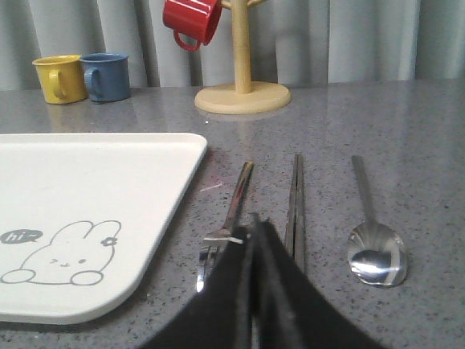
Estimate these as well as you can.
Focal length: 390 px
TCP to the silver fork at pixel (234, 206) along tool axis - 19 cm
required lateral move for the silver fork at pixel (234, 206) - left
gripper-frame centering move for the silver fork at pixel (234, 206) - left 1 cm and down 9 cm
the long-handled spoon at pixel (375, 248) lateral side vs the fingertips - right
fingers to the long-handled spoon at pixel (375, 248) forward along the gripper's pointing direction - 12 cm
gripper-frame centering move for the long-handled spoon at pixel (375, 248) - right 8 cm and down 8 cm
